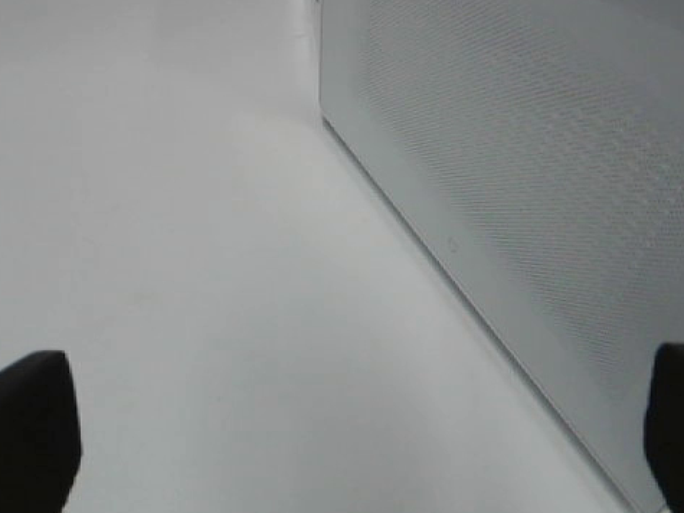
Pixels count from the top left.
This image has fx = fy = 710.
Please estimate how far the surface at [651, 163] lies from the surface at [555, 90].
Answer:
54 mm
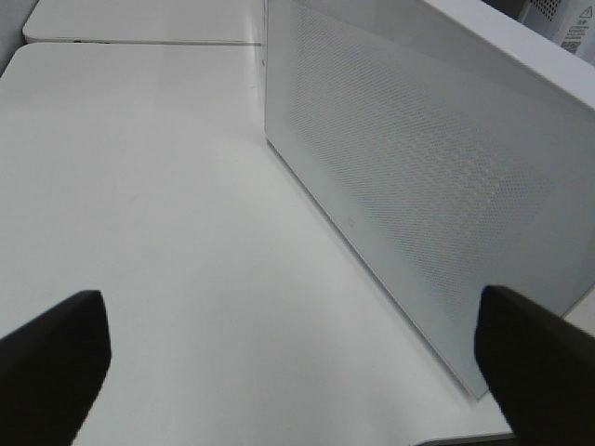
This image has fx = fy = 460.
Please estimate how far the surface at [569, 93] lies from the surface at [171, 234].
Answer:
358 mm
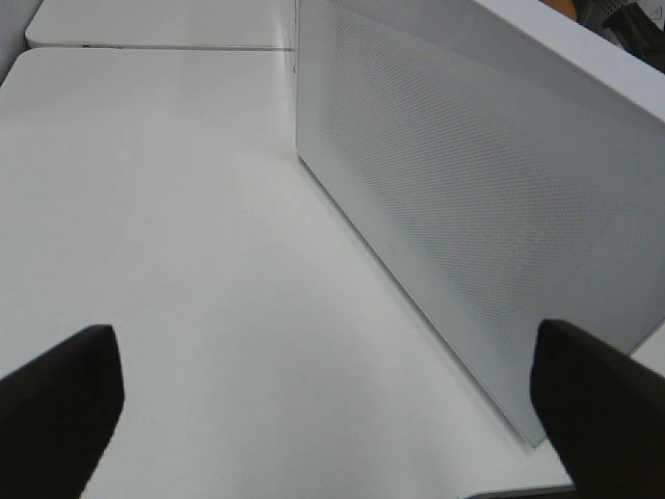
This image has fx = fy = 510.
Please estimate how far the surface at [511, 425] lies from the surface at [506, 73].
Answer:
254 mm
